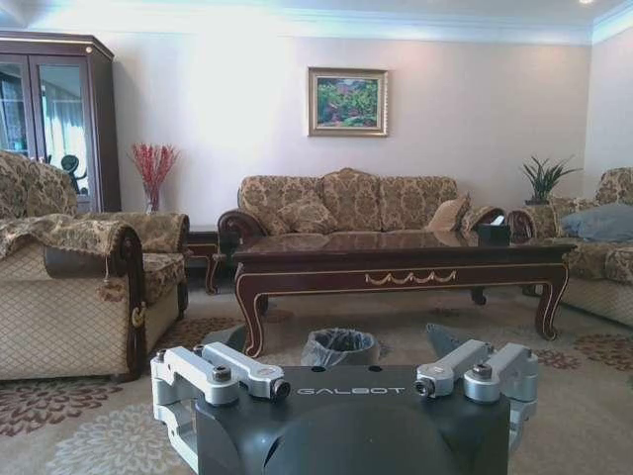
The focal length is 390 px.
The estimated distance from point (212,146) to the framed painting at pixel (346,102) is 1.37 metres.
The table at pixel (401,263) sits 1.88 metres from the camera.
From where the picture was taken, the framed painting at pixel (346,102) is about 3.80 metres away.
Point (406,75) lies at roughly 3.85 metres from the camera.
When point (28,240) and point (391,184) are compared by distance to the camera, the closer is point (28,240).
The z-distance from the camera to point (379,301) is 2.81 metres.
